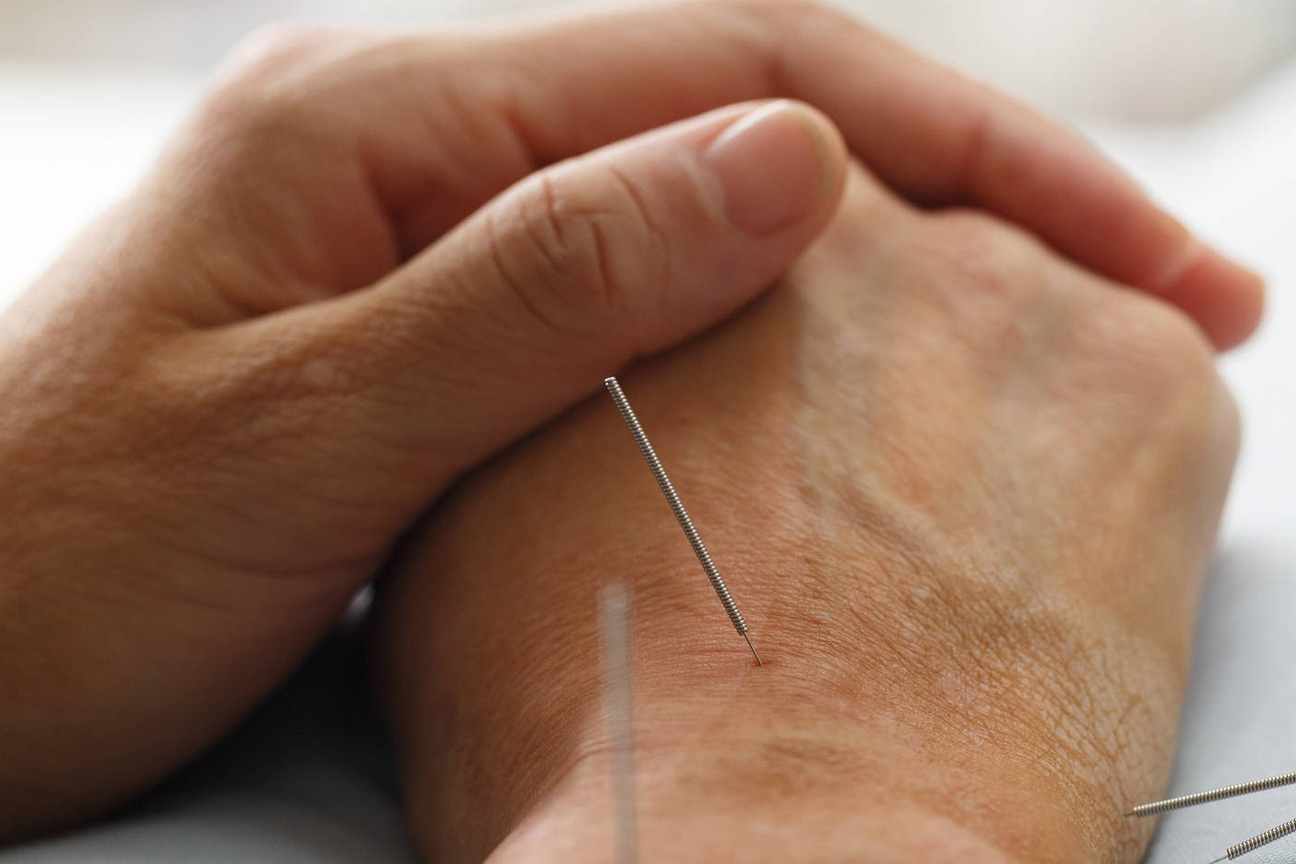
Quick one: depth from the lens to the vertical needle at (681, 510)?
The depth is 164 mm.
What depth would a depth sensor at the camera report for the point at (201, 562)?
It's 183 mm away.
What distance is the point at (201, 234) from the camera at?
About 197 mm.
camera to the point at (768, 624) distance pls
I'd estimate 169 mm.
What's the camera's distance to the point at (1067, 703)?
Close to 177 mm.
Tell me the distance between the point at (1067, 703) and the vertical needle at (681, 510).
~43 mm
